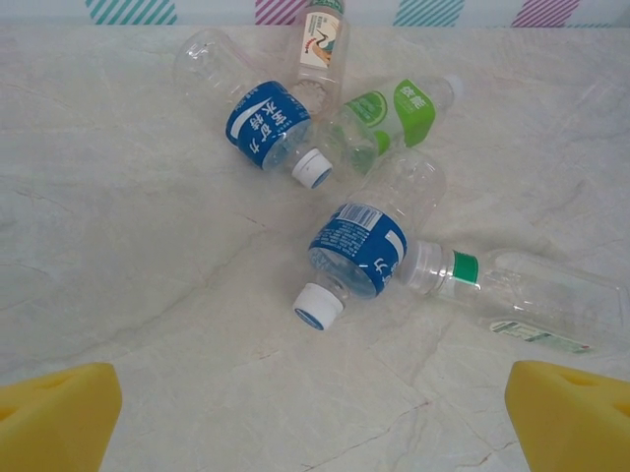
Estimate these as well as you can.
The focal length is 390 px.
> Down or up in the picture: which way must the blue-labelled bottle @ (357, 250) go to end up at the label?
Up.
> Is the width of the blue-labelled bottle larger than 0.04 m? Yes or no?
Yes.
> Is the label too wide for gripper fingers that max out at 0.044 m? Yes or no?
Yes.
